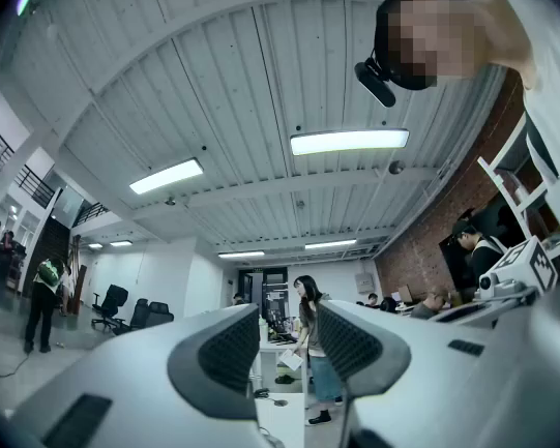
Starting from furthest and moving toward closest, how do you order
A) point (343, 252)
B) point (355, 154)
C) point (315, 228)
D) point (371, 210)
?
point (343, 252), point (315, 228), point (371, 210), point (355, 154)

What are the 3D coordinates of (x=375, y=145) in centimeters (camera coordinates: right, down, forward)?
(100.2, -84.8, 139.4)

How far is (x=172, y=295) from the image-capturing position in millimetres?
2939

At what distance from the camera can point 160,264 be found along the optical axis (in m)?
3.357

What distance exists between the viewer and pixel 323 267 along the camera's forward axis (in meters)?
4.632

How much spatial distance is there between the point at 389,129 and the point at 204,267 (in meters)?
4.467

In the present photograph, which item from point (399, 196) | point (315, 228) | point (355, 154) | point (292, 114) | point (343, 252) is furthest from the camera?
point (343, 252)

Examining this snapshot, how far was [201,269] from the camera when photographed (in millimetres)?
3626

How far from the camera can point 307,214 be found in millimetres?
3193

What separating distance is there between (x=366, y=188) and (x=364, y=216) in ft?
2.334

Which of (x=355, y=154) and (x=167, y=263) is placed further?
(x=167, y=263)

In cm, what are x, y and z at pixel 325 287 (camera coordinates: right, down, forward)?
(133.5, 188.1, 431.6)

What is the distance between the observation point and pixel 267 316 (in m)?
1.822

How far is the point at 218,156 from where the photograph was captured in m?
1.956

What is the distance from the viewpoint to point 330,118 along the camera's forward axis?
1524mm

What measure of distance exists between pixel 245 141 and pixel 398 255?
176.26 inches

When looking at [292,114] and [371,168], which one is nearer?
[292,114]

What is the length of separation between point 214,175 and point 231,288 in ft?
12.686

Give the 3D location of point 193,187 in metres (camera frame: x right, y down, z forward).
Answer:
(-1.455, -0.605, 2.421)

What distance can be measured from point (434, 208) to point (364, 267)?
9.183 feet

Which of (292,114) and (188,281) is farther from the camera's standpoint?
(188,281)

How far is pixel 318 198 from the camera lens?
273.6 cm

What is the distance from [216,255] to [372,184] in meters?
4.275
